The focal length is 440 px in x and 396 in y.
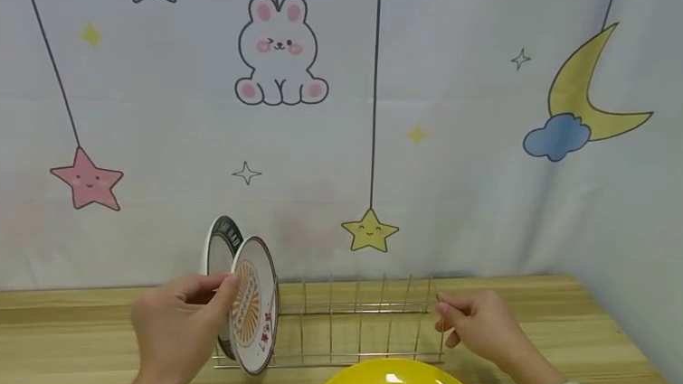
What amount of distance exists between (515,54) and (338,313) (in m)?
0.449

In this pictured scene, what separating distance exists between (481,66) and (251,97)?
295mm

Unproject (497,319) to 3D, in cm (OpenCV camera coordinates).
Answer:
(16.6, 15.1, 45.7)

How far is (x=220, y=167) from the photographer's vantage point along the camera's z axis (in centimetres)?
62.9

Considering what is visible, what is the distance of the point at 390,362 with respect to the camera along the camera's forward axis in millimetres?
510

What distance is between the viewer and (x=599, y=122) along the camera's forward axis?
0.646 meters

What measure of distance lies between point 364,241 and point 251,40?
0.352 meters

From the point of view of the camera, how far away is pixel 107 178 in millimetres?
616

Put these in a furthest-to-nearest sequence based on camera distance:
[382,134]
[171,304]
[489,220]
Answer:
[489,220]
[382,134]
[171,304]

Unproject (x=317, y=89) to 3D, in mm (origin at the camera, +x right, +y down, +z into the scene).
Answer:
(-31, -146, 598)

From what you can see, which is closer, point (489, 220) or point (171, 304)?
point (171, 304)

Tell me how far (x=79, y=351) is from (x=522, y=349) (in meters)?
0.554

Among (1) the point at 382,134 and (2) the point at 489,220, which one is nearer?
(1) the point at 382,134

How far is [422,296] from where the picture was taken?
626 mm

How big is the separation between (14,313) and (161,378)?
44.0 cm

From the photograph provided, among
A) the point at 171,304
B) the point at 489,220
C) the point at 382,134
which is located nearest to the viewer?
the point at 171,304

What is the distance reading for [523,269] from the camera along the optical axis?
72.5cm

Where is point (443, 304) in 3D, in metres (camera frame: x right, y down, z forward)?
(0.125, 0.153, 0.527)

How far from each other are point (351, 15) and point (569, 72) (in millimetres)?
294

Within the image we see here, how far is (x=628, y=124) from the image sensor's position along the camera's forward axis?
0.637 meters

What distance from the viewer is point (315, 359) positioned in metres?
0.554

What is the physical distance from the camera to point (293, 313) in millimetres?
628
